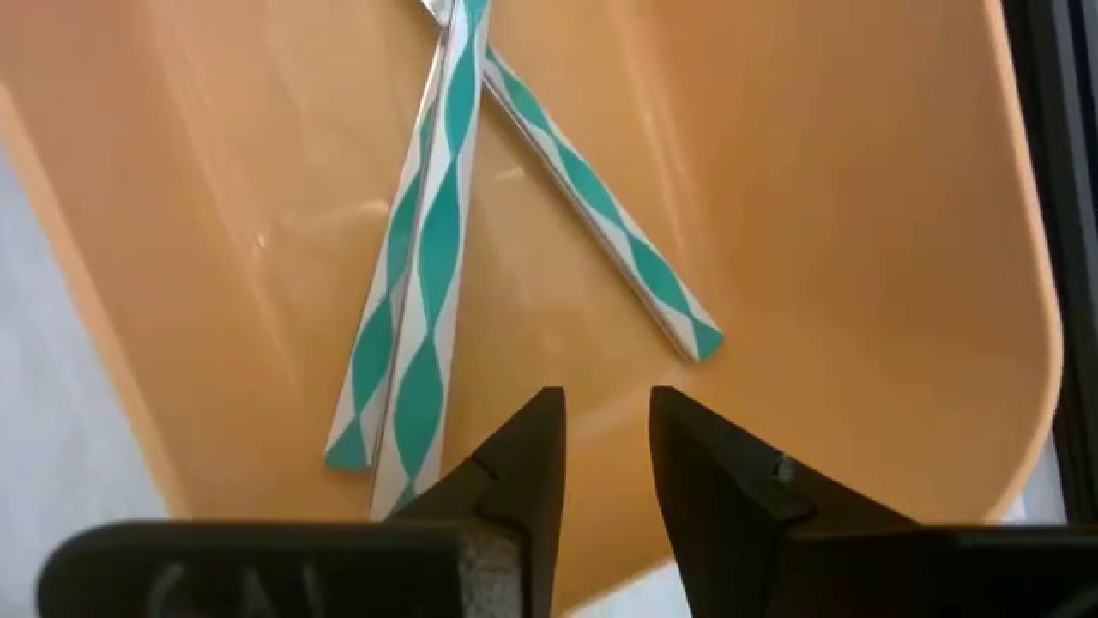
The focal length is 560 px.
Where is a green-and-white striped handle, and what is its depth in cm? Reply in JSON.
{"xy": [409, 455], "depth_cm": 11.2}
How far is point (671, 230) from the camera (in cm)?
14.8
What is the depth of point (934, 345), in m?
0.112
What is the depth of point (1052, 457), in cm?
19.2
